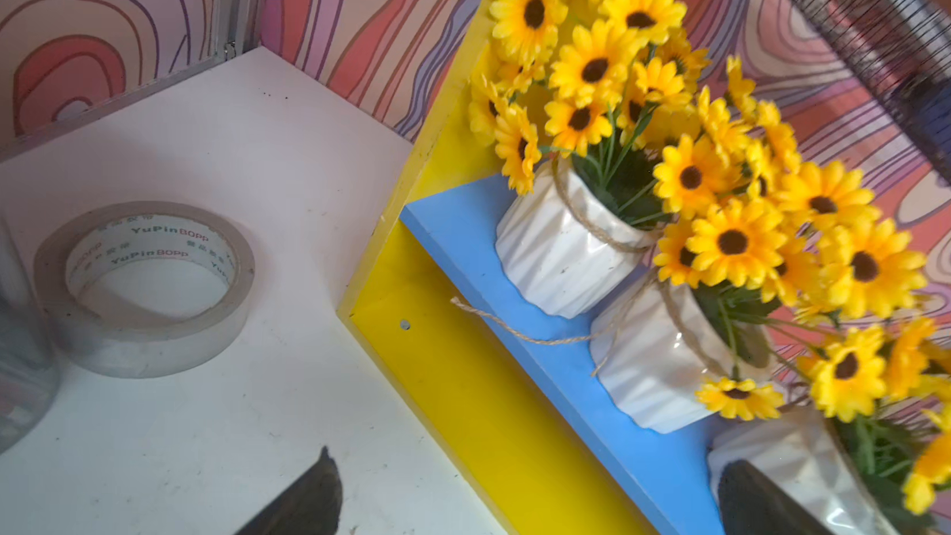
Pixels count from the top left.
**Question:** Okay so which is closer to the fingers, the blue board at x=657, y=465 or the tape roll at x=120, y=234? Reply in plain English.
**Answer:** In the comparison of the blue board at x=657, y=465 and the tape roll, the gripper's nearest is the blue board.

